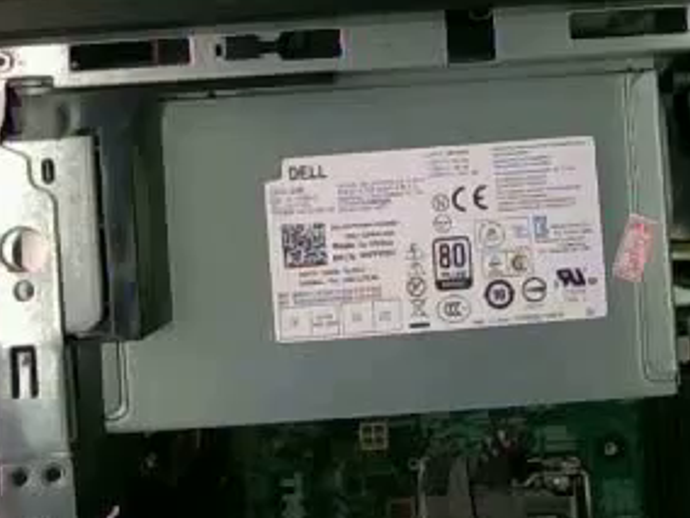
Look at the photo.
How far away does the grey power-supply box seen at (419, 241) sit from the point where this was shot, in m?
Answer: The depth is 0.223 m.
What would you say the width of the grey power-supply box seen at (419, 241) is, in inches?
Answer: It measures about 3.0 in.
